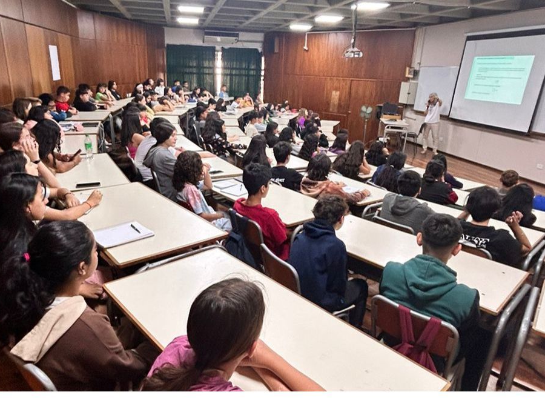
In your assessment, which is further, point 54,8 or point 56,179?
point 54,8

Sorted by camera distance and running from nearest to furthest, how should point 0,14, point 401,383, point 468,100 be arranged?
point 401,383, point 0,14, point 468,100

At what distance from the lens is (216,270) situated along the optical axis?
1842 mm

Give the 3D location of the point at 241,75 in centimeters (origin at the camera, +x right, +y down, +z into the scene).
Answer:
(-123, -502, 1411)

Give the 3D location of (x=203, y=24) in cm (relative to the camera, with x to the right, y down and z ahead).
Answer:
(-226, -588, 1179)

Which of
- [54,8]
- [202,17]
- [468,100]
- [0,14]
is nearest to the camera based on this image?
[0,14]

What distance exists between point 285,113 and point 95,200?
7916 millimetres

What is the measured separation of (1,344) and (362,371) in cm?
125

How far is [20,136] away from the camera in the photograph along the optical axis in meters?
2.71

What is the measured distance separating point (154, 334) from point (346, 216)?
5.66ft

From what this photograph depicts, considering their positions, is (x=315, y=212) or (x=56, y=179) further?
(x=56, y=179)

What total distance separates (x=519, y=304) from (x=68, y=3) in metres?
9.25

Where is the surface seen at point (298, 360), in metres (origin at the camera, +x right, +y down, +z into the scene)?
(0.09, 0.55, 1.29)

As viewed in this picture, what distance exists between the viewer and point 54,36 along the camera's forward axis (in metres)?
6.67

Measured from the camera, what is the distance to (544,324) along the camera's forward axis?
5.36 ft

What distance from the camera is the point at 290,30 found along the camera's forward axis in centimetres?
1227

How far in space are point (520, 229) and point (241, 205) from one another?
75.7 inches

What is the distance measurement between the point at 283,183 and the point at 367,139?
27.4ft

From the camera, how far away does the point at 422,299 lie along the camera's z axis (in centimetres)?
163

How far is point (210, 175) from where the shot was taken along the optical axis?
3.59m

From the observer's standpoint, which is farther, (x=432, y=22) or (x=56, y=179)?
(x=432, y=22)

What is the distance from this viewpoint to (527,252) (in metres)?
2.58

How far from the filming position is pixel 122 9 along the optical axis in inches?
335
